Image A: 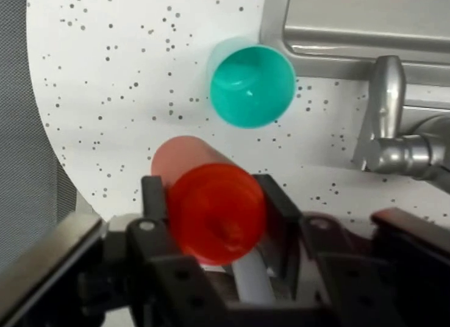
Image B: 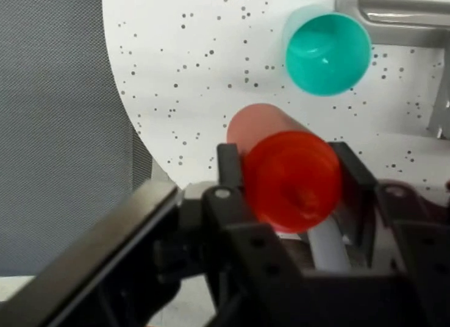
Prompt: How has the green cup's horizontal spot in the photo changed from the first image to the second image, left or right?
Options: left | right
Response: right

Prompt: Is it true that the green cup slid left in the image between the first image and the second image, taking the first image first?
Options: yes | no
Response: no

